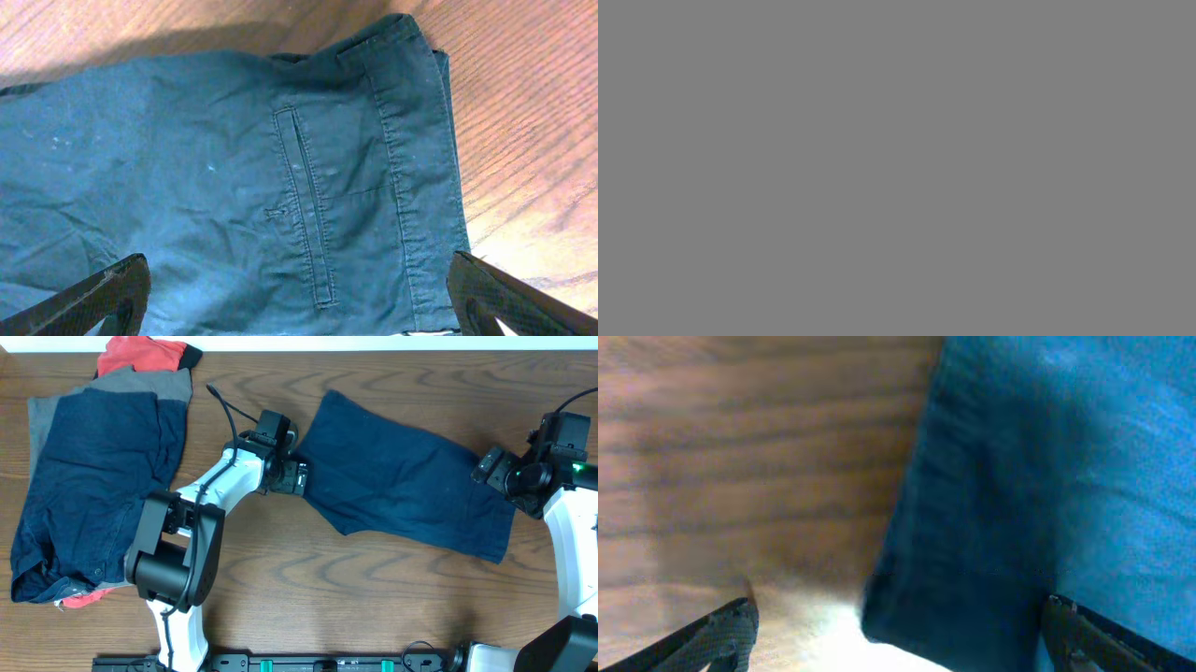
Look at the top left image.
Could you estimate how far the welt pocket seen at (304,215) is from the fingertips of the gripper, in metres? Looks like 0.138 metres.
